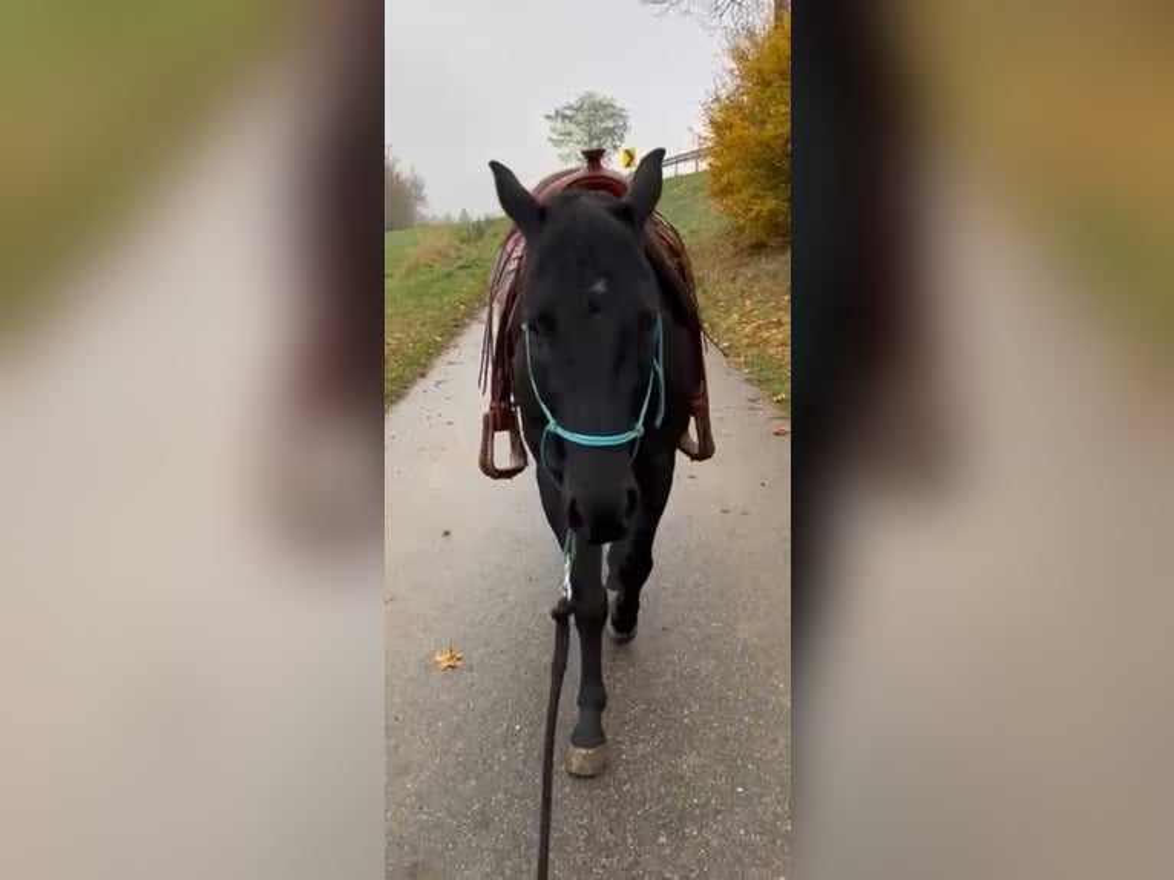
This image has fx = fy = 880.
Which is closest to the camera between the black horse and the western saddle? The black horse.
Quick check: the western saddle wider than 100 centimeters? No.
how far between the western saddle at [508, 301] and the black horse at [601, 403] 75 centimeters.
